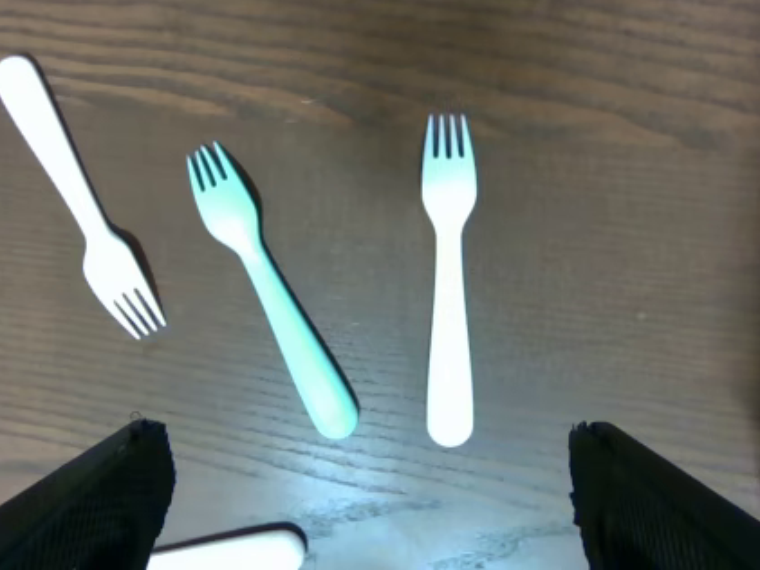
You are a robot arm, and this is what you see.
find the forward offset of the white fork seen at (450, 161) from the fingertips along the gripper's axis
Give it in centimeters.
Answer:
19.7 centimeters
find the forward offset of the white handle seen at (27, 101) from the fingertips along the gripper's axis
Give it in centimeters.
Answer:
23.0 centimeters
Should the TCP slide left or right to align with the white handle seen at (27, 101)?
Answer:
Left
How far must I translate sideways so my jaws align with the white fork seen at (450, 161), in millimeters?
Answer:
Right: 41 millimeters
